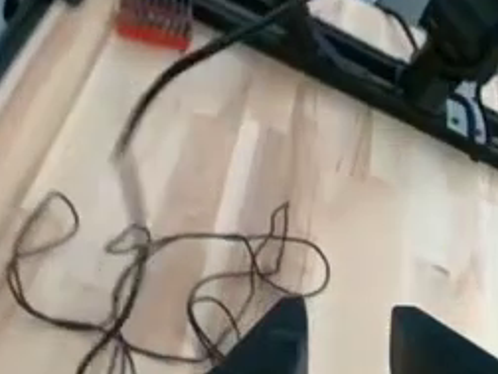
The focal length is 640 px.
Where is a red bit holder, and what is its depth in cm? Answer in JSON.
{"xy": [155, 10], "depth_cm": 57.2}
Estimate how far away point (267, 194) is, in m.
0.532
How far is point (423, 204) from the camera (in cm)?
61.9
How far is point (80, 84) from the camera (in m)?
0.506
